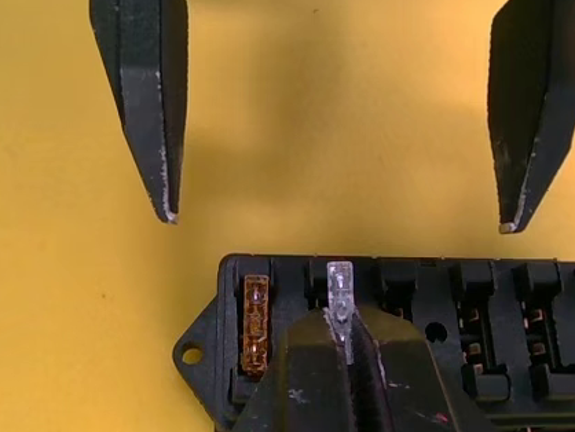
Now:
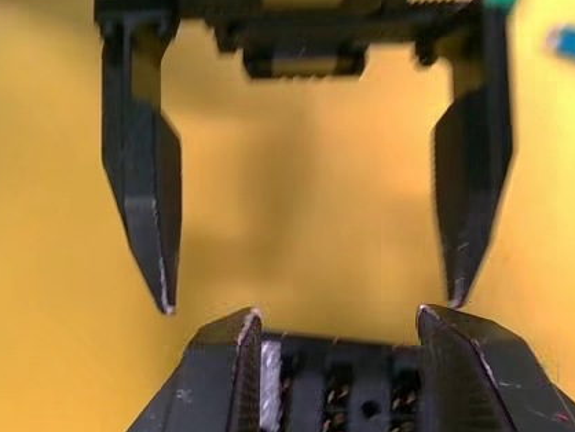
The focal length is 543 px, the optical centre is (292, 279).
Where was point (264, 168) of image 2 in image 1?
[281, 68]
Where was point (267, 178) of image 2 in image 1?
[284, 80]
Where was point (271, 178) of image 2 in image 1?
[289, 80]
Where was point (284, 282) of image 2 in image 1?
[304, 203]
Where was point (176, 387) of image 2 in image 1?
on the gripper
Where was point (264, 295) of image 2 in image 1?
[281, 217]
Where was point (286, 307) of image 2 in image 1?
[307, 232]
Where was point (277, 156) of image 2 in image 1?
[295, 54]
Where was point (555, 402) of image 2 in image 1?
on the gripper
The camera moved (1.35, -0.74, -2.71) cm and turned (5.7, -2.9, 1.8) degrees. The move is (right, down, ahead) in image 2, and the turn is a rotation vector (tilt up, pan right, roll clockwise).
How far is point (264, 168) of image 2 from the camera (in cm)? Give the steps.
Same point in image 1: (281, 68)
Lens distortion: small
Without the rotation = (281, 68) rotated by (-5.7, 2.9, -1.8) degrees = (303, 128)
Disparity in y = 128 - 168 = -40 px
Pixels from centre = 128 - 279 = -151 px
Depth = (focal length · move down - pixels from centre · move ahead) / disparity = (543 · (-0.74) - (-151) · (-2.71)) / (-40) = (-401.82 - 409.21) / (-40) = -811.03 / (-40) = 20.3 cm
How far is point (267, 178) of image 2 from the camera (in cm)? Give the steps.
Same point in image 1: (284, 80)
Lens distortion: small
Without the rotation = (284, 80) rotated by (-5.7, 2.9, -1.8) degrees = (306, 139)
Disparity in x = 306 - 267 = 39 px
Pixels from centre = 306 - 292 = 14 px
Depth = (focal length · move right - pixels from centre · move ahead) / disparity = (543 · 1.35 - 14 · (-2.71)) / 39 = (733.05 - (-37.94)) / 39 = 770.99 / 39 = 19.8 cm
